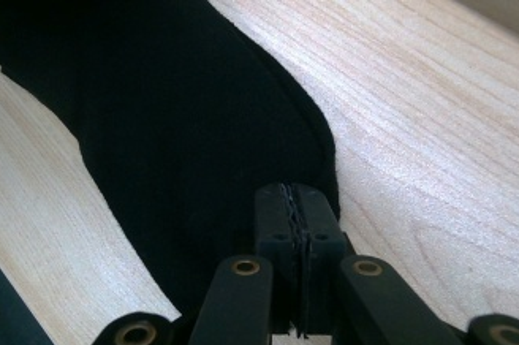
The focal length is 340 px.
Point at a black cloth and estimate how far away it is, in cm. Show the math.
Location: (192, 117)
Endpoints: (87, 166), (252, 41)
Apparent size = √((252 − 87)² + (166 − 41)²) = 207 px
Real size ≈ 8.2 cm
Depth = focal length × real size / apparent size = 340 × 8.2 / 207 = 13.5 cm
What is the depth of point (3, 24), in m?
0.163
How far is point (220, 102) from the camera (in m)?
0.124
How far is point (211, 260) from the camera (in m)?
0.114
